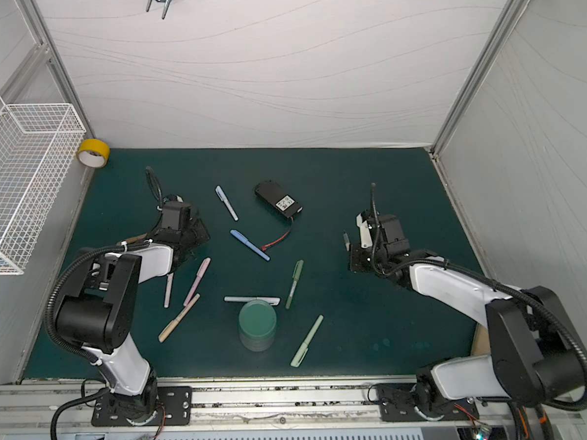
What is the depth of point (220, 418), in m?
0.74
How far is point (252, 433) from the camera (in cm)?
72.5
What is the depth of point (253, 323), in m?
0.76
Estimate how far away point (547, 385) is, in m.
0.43
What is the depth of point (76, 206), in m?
1.15
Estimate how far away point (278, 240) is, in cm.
101.1
